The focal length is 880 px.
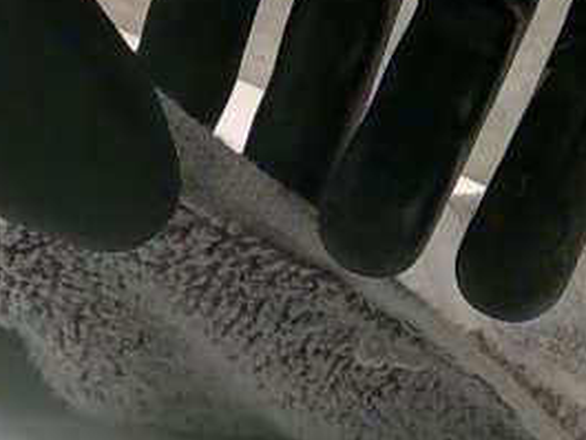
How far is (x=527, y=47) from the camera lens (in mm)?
644

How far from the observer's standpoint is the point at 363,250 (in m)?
0.125

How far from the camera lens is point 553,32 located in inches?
25.10

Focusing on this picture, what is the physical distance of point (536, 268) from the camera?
118mm

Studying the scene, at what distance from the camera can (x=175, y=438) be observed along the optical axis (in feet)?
0.787
